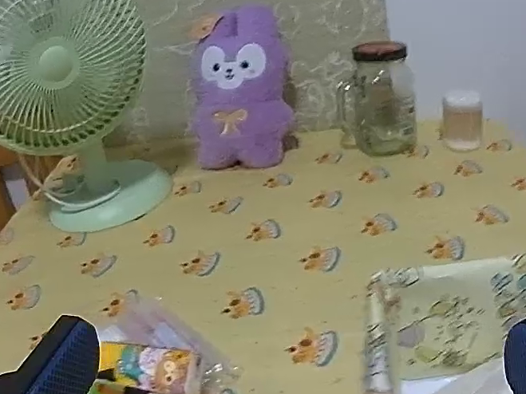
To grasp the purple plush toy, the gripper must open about 12 cm.
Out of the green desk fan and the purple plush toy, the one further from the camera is the purple plush toy.
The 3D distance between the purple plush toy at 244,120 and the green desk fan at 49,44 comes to 28 cm.
